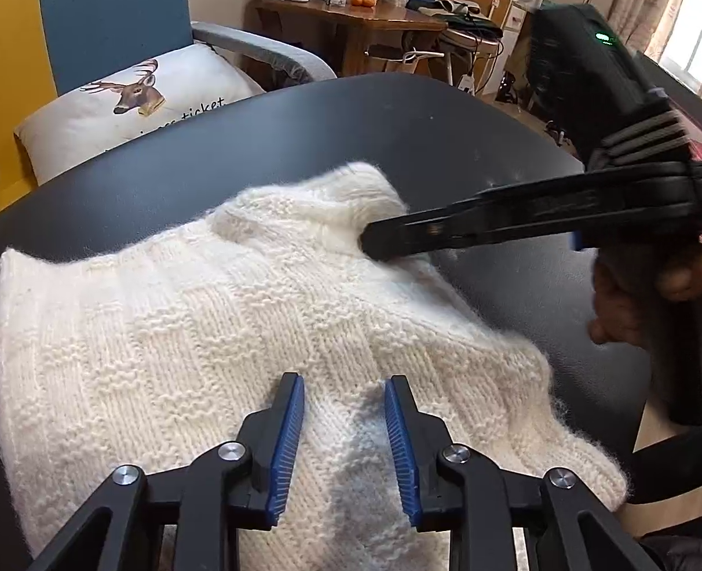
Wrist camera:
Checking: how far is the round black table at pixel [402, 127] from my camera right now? 40.0 cm.
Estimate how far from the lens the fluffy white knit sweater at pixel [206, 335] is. 13.0 cm.
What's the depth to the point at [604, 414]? 20.1 cm.
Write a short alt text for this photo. A white knitted garment lies on a black surface while a black handheld gripper reaches in from the right.
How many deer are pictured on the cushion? There is one deer pictured on the cushion.
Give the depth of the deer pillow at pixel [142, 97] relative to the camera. 51.8 cm.
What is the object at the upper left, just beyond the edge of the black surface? A white cushion with a deer print
